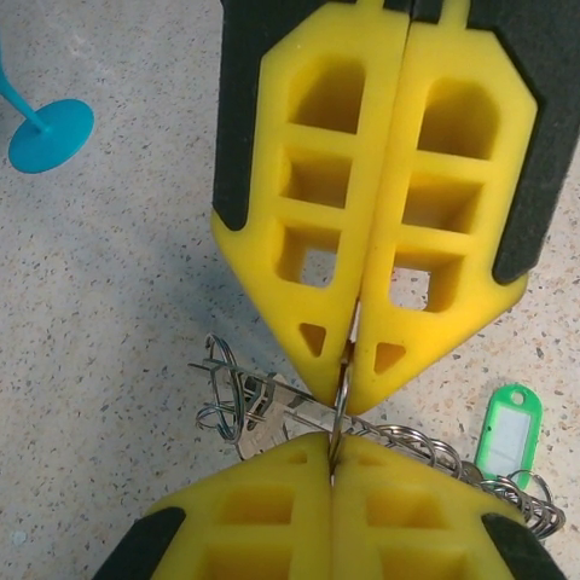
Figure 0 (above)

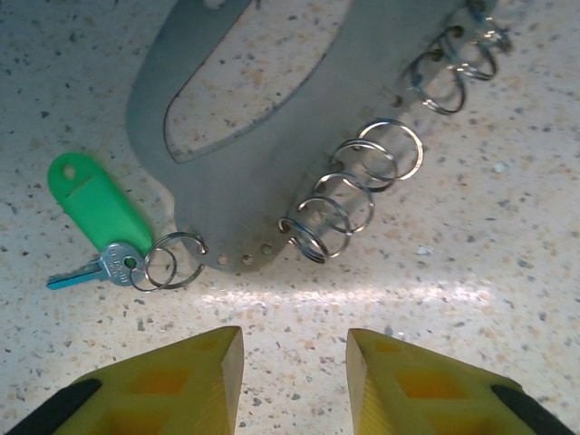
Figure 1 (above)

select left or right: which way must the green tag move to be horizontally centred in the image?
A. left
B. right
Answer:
B
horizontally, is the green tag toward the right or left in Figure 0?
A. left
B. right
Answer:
B
